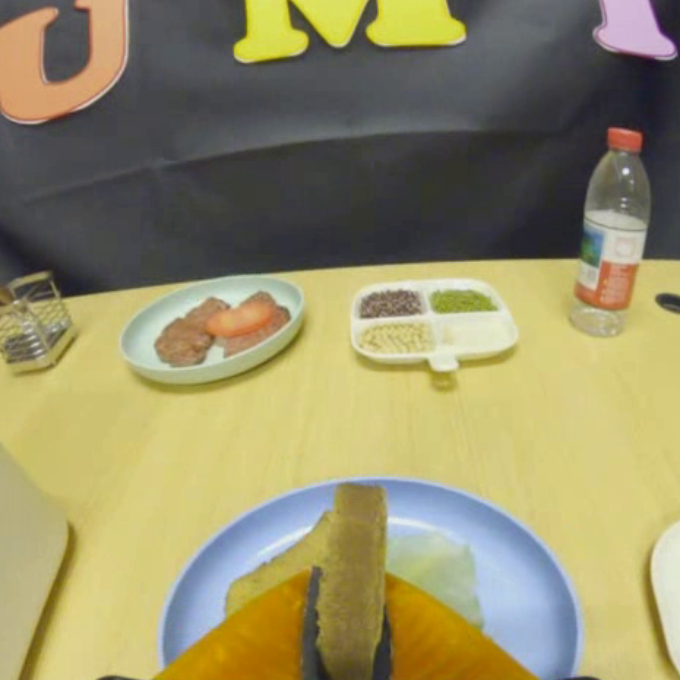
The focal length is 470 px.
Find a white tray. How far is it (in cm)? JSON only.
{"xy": [471, 335], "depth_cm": 44.2}
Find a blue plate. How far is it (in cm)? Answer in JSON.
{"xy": [530, 603], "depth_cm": 19.7}
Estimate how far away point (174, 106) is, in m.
0.58
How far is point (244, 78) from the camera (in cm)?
56.7
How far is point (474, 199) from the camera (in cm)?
69.3
